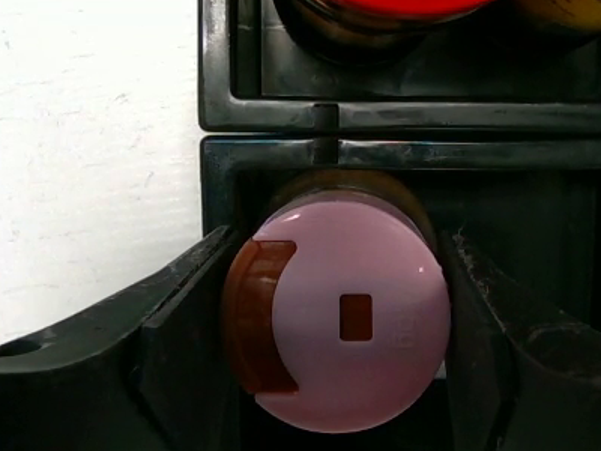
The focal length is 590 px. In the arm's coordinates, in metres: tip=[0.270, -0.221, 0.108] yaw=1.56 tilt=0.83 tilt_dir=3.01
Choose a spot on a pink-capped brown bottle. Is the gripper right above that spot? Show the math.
Pink-capped brown bottle: at (344, 262)
Spot straight below the gripper: (341, 241)
Gap right in the image ≈ -0.002 m
Gap up in the image ≈ 0.002 m
Image right, in the arm's axes = (cos(yaw), sin(yaw)) = (cos(1.56), sin(1.56)) = (0.011, 1.000)
Image up, in the arm's axes = (-sin(yaw), cos(yaw)) = (-1.000, 0.011)
Move = gap right × image right + gap up × image up = -0.002 × (0.011, 1.000) + 0.002 × (-1.000, 0.011) = (-0.002, -0.002) m
Target = tip + move = (0.270, -0.221) + (-0.002, -0.002) = (0.268, -0.223) m
Distance to move = √((-0.002)² + (-0.002)²) = 0.003 m
Lined up (within 0.02 m)? 0.003 < 0.02, so yes
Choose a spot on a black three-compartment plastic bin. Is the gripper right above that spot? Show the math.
Black three-compartment plastic bin: at (495, 115)
Spot straight below the gripper: (341, 241)
Gap right in the image ≈ 0.045 m
Gap up in the image ≈ 0.032 m
Image right, in the arm's axes = (cos(yaw), sin(yaw)) = (cos(1.56), sin(1.56)) = (0.011, 1.000)
Image up, in the arm's axes = (-sin(yaw), cos(yaw)) = (-1.000, 0.011)
Move = gap right × image right + gap up × image up = 0.045 × (0.011, 1.000) + 0.032 × (-1.000, 0.011) = (-0.032, 0.045) m
Target = tip + move = (0.270, -0.221) + (-0.032, 0.045) = (0.238, -0.176) m
Distance to move = √((-0.032)² + 0.045²) = 0.055 m
Lined up (within 0.02 m)? 0.055 ≥ 0.02, so no
